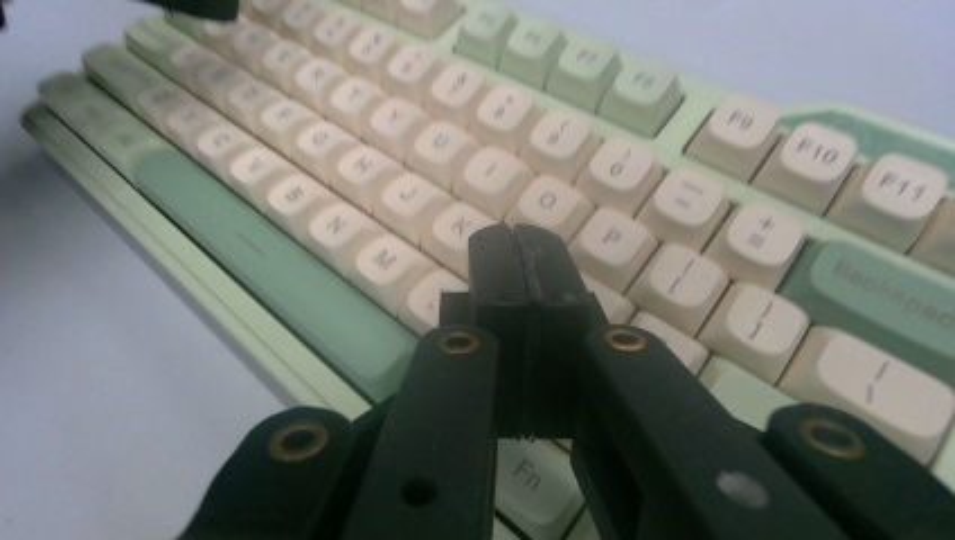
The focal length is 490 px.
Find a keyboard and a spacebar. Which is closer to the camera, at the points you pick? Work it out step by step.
Keyboard: at (300, 142), depth ≈ 14.9 cm
Spacebar: at (327, 311), depth ≈ 12.3 cm
Compare the depths: 12.3 < 14.9
Closer: spacebar
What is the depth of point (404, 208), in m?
0.132
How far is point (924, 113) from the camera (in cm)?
17.0
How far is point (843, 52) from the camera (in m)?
0.189
